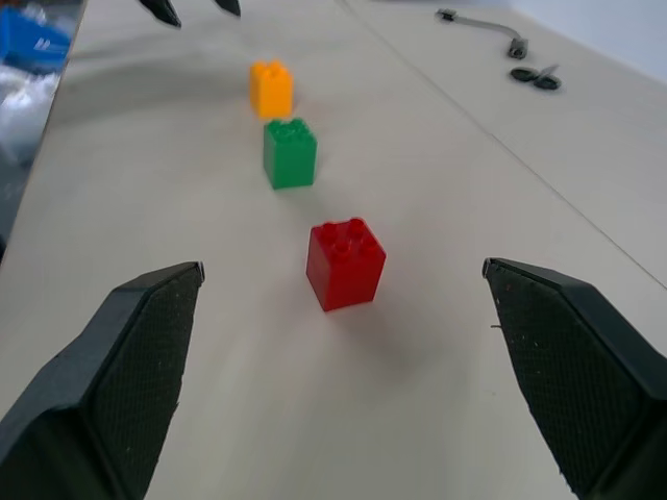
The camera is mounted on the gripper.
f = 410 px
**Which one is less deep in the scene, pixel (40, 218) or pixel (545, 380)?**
pixel (545, 380)

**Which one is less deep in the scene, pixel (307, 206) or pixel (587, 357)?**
pixel (587, 357)

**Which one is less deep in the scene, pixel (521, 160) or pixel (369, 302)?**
pixel (369, 302)

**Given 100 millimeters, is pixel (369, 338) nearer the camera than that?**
no

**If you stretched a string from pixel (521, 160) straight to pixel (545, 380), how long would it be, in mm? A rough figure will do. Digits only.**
356

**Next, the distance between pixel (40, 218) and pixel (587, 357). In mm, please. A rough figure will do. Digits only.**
301

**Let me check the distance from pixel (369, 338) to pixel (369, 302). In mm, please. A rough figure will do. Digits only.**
25

